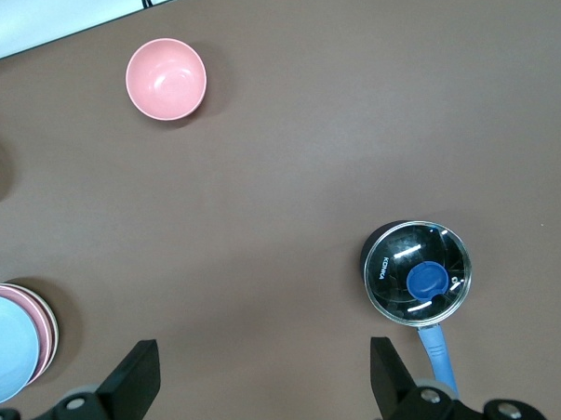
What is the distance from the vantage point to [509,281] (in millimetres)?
632

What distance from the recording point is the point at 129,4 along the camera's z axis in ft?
2.11

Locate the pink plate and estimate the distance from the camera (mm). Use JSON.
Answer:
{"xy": [42, 322], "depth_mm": 629}

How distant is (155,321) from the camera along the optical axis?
676 mm

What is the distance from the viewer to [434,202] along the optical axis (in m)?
0.64

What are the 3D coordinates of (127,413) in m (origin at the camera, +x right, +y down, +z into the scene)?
(-0.052, 0.069, 0.121)

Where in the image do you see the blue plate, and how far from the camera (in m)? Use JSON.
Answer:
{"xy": [6, 350], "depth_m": 0.627}

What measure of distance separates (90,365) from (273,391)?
0.35 metres

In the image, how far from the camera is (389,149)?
63.7cm

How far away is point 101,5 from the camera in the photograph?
0.64 m

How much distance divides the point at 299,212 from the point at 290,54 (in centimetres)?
28.1

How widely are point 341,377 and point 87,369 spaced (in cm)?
48.3

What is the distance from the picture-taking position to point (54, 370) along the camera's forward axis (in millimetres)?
693

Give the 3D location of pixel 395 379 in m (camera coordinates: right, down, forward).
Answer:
(0.037, 0.054, 0.113)

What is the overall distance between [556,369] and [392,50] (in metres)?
0.65

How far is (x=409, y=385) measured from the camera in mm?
112
